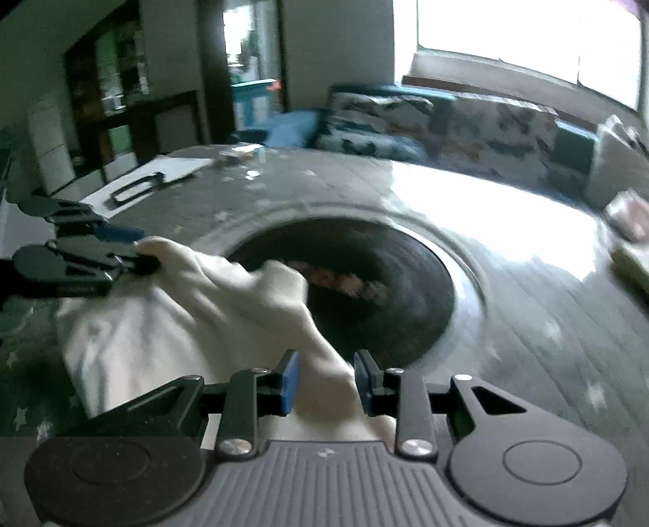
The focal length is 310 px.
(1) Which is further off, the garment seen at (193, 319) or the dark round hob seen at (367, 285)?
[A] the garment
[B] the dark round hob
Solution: B
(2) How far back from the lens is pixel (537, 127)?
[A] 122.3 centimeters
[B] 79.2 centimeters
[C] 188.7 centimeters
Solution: A
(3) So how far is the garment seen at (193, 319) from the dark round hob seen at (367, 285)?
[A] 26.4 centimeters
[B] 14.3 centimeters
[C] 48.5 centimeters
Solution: B
